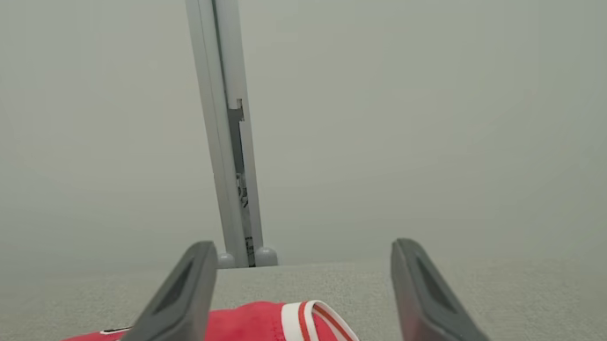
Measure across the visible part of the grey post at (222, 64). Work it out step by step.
Real span ≈ 7.2 cm
Edges: (195, 68), (244, 61)
Span in pixels = √((244 - 195)² + (68 - 61)²) = 49 px
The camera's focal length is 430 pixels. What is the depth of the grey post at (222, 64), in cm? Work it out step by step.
Distance from the camera = focal length · real span / span in pixels = 430 · 7.2 / 49 = 63.2 cm
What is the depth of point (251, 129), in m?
0.682
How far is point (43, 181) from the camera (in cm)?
69.4
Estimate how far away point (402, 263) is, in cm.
9.5
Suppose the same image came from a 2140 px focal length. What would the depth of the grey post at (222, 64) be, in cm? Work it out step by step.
Distance from the camera = focal length · real span / span in pixels = 2140 · 7.2 / 49 = 314.4 cm
